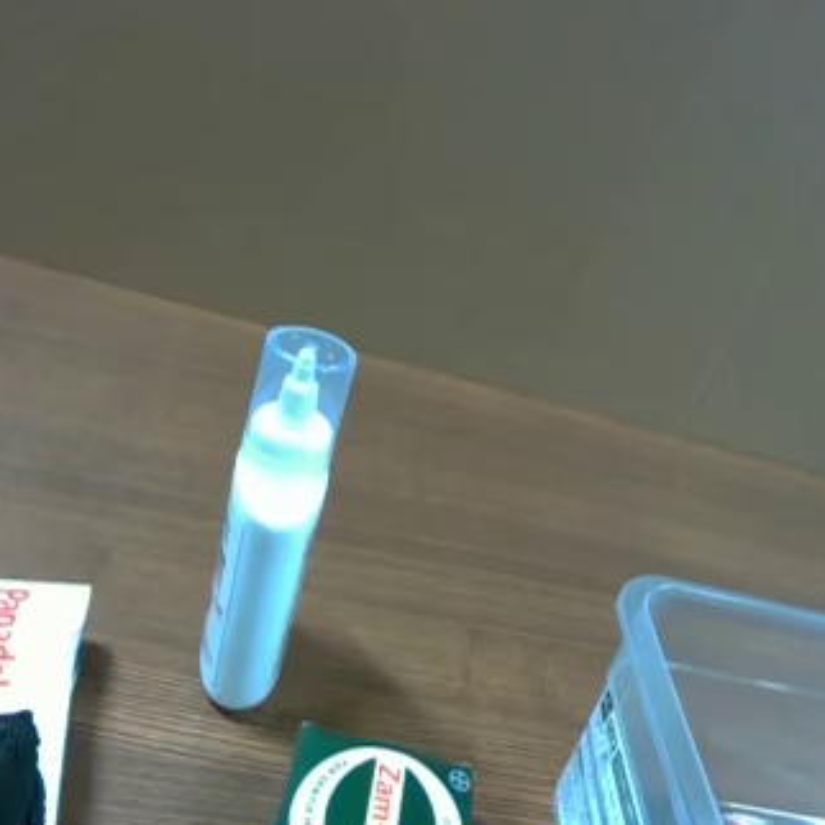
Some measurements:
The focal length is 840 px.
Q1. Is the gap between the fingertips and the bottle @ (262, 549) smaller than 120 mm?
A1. no

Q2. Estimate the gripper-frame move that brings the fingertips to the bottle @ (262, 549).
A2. left 59 mm; down 70 mm; forward 156 mm

